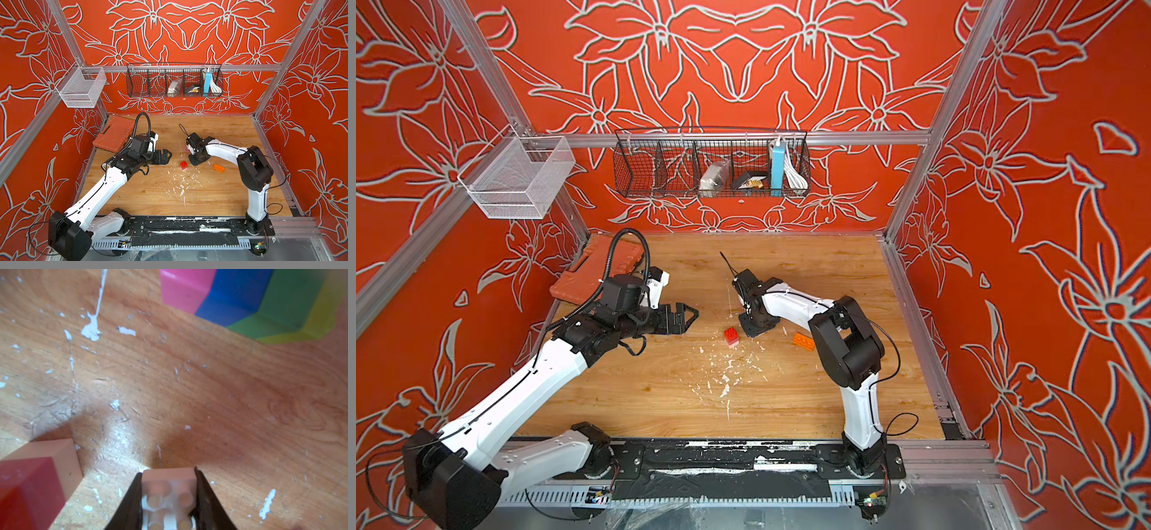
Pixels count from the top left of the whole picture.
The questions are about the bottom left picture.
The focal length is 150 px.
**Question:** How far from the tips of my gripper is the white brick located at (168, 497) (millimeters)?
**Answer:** 14 mm

